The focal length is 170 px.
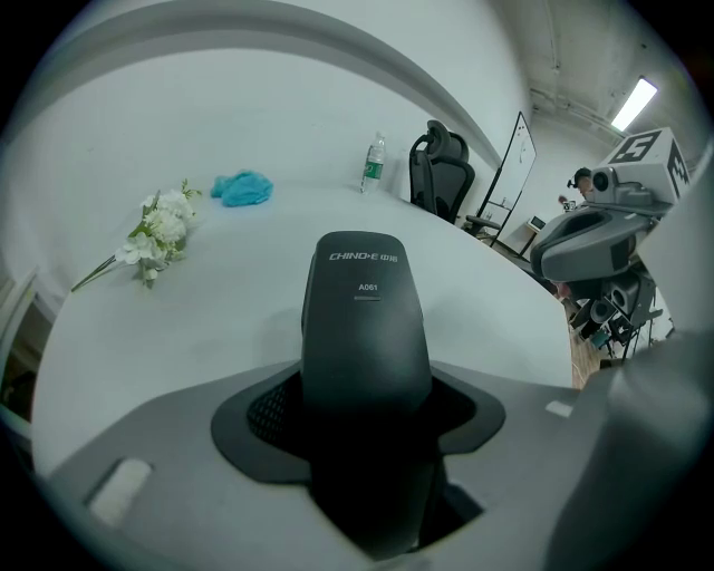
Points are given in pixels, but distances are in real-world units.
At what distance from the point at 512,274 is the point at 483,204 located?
1406 millimetres

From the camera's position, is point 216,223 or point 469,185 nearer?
point 216,223

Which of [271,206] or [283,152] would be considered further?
[283,152]

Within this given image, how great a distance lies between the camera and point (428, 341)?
0.549 ft

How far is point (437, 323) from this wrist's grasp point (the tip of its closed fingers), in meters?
0.115

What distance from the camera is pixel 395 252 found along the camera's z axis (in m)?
0.108

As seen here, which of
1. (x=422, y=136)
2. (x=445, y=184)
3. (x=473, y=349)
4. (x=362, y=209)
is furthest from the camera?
(x=445, y=184)

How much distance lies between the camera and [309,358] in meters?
0.075

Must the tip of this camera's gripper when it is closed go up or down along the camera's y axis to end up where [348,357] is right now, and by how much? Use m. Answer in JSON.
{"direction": "up", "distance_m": 0.018}

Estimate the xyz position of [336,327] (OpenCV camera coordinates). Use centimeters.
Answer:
(-1.2, 2.2, 8.3)

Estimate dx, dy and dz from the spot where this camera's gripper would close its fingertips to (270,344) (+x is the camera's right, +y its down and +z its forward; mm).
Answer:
(-88, 0, 25)

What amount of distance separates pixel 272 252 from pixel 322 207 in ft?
0.726

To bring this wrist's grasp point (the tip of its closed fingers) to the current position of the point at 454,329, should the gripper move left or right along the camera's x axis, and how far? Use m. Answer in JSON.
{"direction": "right", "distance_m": 0.106}

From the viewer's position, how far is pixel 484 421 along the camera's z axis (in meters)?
0.045

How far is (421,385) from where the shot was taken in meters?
0.074

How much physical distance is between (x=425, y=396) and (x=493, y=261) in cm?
44.4

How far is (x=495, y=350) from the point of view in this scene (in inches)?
6.70

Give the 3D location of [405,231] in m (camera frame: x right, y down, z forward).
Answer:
(0.104, -0.121, 0.372)

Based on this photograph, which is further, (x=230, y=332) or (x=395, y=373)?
(x=230, y=332)

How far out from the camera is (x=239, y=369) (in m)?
0.111

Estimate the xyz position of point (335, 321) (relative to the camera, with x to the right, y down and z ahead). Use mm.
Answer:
(-13, 19, 84)

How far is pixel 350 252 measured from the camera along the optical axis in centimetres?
10.3

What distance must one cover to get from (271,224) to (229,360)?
0.839 ft

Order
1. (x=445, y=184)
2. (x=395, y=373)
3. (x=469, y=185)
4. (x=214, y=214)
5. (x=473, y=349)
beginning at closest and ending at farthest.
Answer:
(x=395, y=373), (x=473, y=349), (x=214, y=214), (x=469, y=185), (x=445, y=184)

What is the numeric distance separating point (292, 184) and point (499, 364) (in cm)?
73.1

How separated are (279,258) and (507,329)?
0.348m

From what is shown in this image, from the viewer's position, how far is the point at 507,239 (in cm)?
289.3
